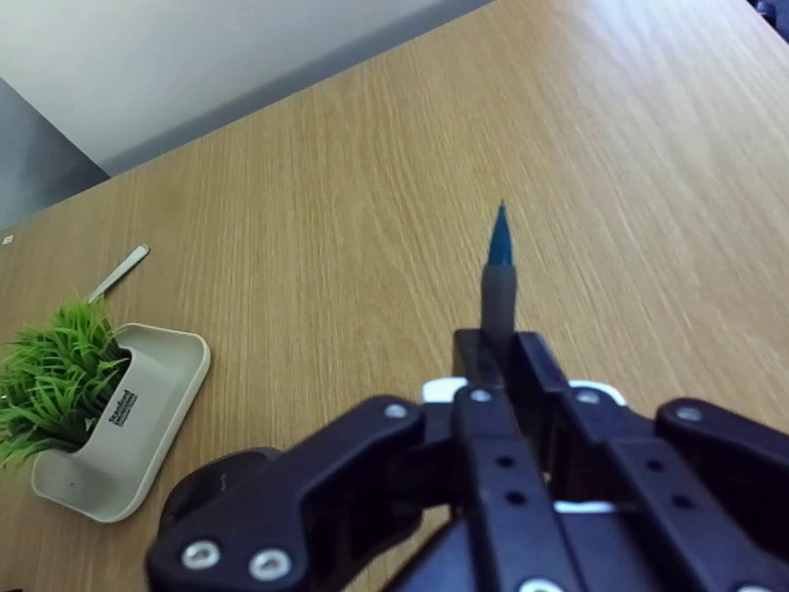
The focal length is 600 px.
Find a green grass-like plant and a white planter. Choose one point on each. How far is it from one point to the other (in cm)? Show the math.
Green grass-like plant: pixel (45, 395), depth ≈ 36.8 cm
White planter: pixel (96, 479), depth ≈ 42.0 cm
Gap in the image plane ≈ 6.7 cm
Depth gap = 42.0 - 36.8 = 5.2 cm
Total distance = √(gap in the image plane² + depth gap²) = √(6.7² + 5.2²) = 8.5 cm
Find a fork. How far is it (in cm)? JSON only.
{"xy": [140, 253], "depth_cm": 54.4}
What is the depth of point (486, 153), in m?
0.437
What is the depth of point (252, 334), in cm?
43.4
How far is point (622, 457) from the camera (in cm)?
9.9
